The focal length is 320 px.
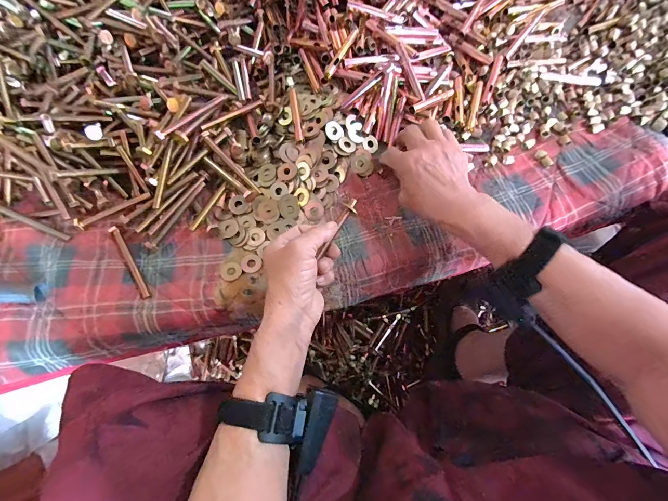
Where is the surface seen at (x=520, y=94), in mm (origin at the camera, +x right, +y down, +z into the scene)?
(263, -220, 450)

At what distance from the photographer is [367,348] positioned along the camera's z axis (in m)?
0.67

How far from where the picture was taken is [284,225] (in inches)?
15.72

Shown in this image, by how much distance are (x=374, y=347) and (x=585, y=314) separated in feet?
1.47

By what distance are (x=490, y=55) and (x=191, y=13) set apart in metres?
0.48

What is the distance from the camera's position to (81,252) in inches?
15.41

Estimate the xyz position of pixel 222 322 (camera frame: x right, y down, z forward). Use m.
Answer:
(-0.135, 0.088, 0.387)

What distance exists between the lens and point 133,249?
0.40m

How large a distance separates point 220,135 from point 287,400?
333mm

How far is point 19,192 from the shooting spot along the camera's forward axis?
42.0cm

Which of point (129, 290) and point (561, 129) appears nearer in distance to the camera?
point (129, 290)

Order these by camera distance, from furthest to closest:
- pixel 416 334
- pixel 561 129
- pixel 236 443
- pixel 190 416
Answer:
pixel 416 334
pixel 561 129
pixel 190 416
pixel 236 443

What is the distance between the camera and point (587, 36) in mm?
471

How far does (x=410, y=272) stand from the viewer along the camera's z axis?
0.41 meters

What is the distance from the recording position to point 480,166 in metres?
0.42

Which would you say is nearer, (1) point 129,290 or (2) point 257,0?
(1) point 129,290

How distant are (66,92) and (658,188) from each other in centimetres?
78.3

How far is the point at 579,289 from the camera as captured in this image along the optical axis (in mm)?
266

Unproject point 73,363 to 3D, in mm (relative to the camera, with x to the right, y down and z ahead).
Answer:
(-309, 134, 378)

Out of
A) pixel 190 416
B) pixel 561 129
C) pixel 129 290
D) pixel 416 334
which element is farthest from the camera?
pixel 416 334

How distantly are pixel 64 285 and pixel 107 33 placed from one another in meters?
0.36

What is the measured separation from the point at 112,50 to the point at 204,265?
0.37m
